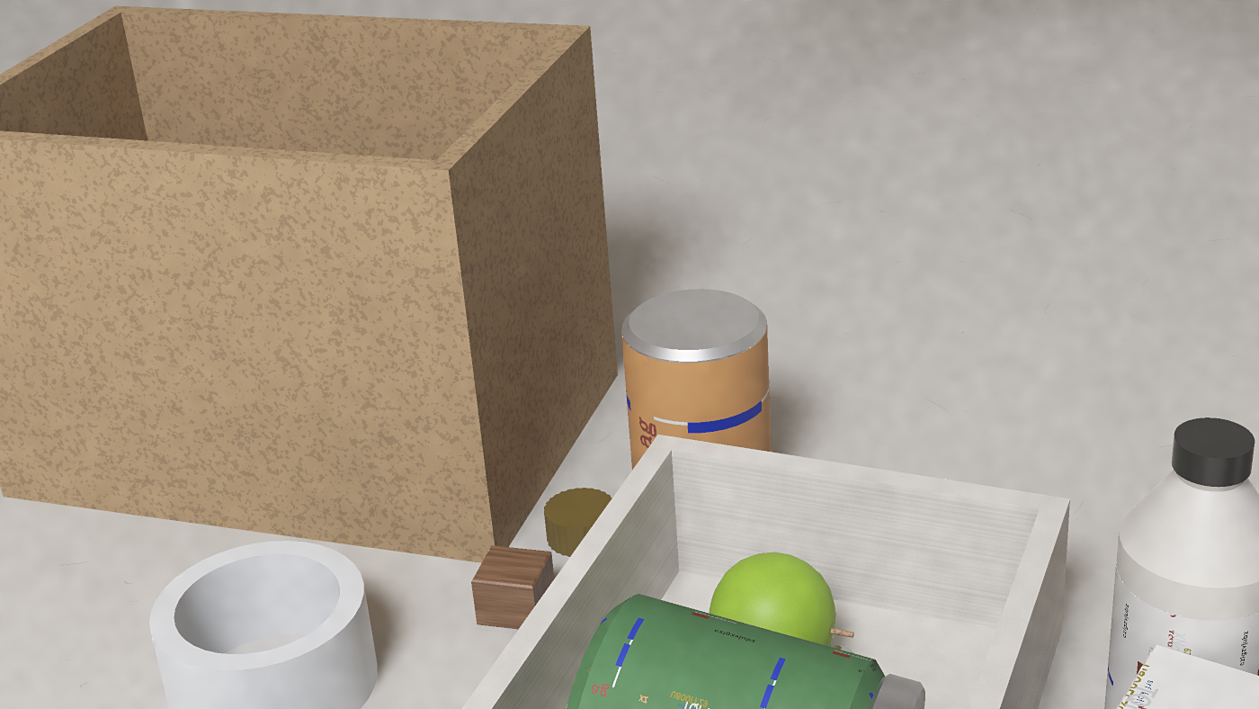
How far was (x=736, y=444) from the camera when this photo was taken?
912 mm

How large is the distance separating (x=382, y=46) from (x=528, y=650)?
16.38 inches

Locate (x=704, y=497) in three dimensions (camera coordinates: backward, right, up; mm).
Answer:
(-878, 37, -69)

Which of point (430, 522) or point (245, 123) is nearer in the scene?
point (430, 522)

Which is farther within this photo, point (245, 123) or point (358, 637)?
point (245, 123)

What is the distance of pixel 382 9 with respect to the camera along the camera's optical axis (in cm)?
174.9

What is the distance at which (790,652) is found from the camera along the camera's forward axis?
651 mm

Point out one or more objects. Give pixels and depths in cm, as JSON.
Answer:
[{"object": "block", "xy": [510, 585], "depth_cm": 86.5}]

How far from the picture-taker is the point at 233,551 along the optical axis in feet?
2.850

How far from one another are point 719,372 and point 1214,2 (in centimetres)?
92.4

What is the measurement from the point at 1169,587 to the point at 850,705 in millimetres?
156

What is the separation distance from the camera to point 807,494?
0.854 m

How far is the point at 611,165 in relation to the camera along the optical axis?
4.513 ft

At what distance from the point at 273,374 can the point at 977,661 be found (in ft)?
1.226

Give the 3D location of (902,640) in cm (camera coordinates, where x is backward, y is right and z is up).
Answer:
(-84.7, 12.8, -13.4)

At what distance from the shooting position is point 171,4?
1.810 meters

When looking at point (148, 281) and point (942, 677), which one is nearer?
point (942, 677)

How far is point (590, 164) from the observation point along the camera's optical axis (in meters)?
1.007
